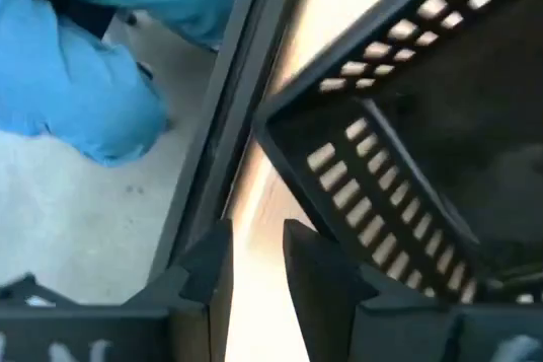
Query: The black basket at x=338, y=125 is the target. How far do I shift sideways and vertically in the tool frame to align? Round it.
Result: Right 3 cm; up 3 cm
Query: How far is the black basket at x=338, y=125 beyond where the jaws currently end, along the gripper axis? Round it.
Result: 2 cm
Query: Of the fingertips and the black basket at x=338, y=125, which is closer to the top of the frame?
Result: The black basket at x=338, y=125
